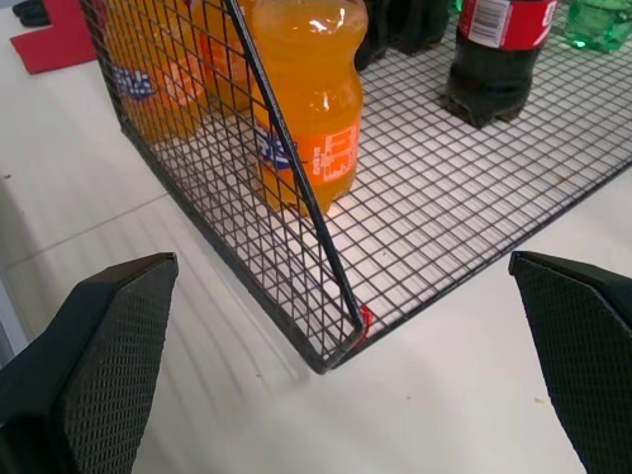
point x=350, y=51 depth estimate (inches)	9
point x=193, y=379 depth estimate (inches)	9
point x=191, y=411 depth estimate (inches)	9
